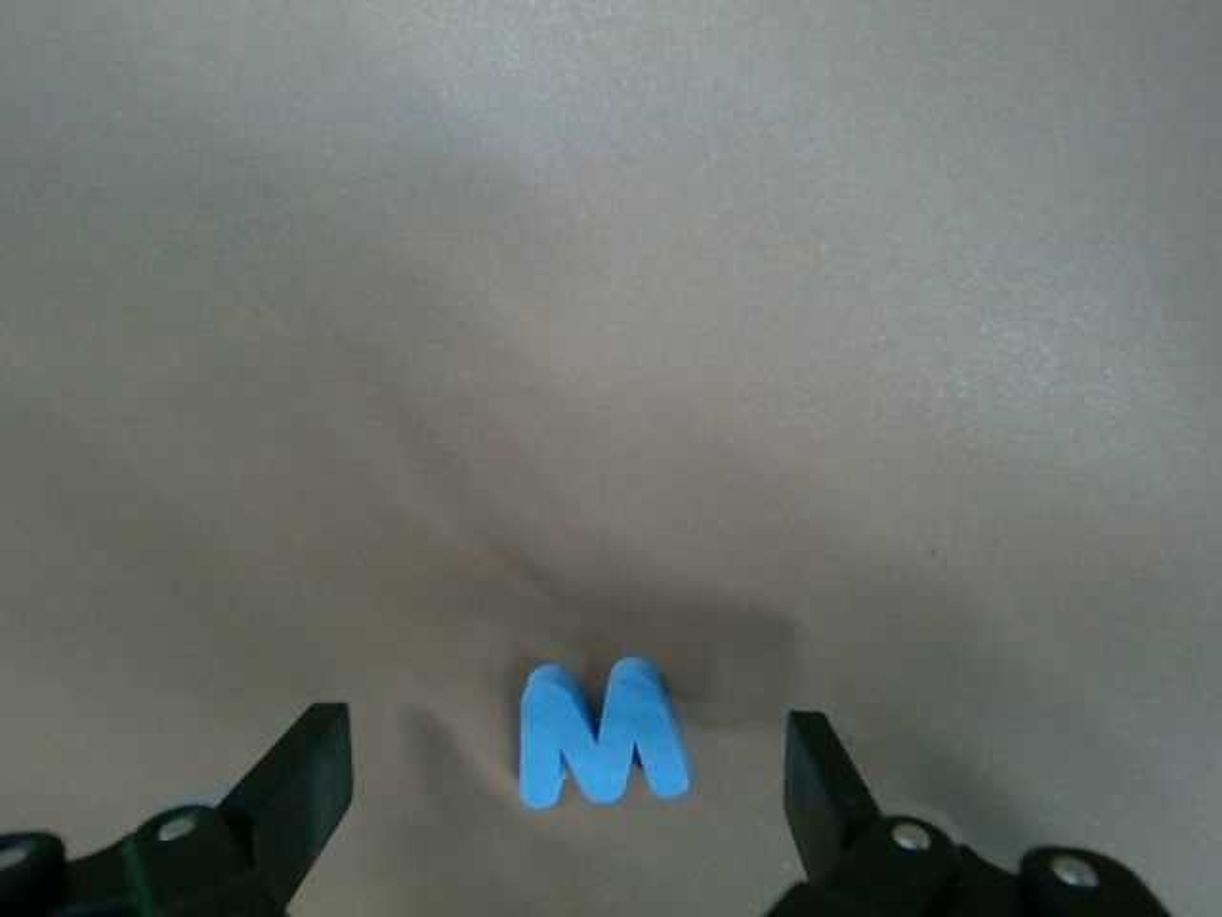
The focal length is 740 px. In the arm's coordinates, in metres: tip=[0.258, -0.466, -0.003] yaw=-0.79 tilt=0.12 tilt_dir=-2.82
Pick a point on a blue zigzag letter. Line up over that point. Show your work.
Blue zigzag letter: at (562, 734)
Going straight down, the gripper lands at: (570, 746)
Gap right in the image ≈ -0.001 m
Gap up in the image ≈ 0.003 m
Image right, in the arm's axes = (cos(yaw), sin(yaw)) = (cos(-0.79), sin(-0.79)) = (0.704, -0.710)
Image up, in the arm's axes = (-sin(yaw), cos(yaw)) = (0.710, 0.704)
Move = gap right * image right + gap up * image up = -0.001 * (0.704, -0.710) + 0.003 * (0.710, 0.704) = (0.001, 0.003) m
Goal = tip + move = (0.258, -0.466) + (0.001, 0.003) = (0.259, -0.463) m
Length of the move = sqrt(0.001^2 + 0.003^2) = 0.003 m
Lined up to begin with (within 0.02 m)? 0.003 < 0.02, so yes
